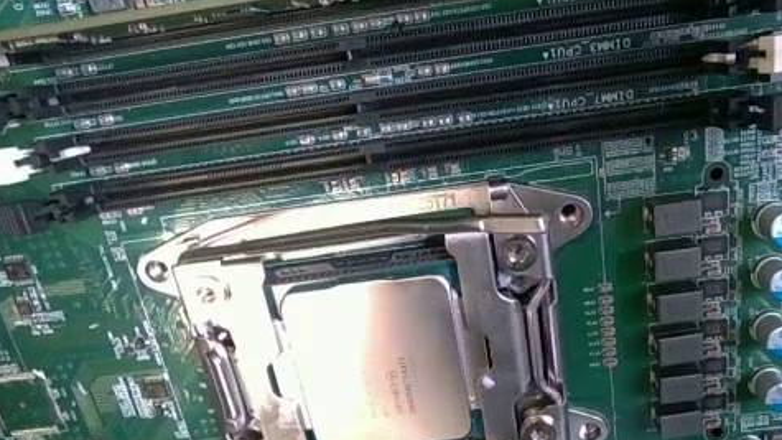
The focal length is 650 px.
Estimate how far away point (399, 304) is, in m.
0.14
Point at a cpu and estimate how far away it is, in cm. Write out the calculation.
Pixel: (376, 360)
Edge pixels: (299, 377), (467, 351)
Apparent size = sqrt((467 - 299)^2 + (377 - 351)^2) = 170 px
Actual size ≈ 3.9 cm
Depth = focal length * actual size / apparent size = 650 * 3.9 / 170 = 14.9 cm
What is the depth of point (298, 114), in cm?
13.2
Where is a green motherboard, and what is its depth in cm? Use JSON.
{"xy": [93, 388], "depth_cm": 15.8}
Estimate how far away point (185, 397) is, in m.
0.16
